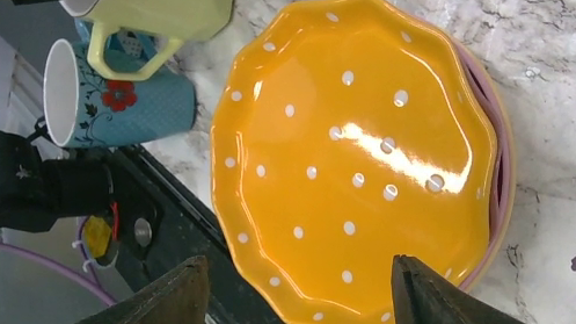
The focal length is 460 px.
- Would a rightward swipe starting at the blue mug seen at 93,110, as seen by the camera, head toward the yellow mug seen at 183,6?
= yes
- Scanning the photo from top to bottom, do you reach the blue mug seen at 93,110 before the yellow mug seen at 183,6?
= no
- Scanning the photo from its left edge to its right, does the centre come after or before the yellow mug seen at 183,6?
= after
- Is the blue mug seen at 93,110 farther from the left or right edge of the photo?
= right
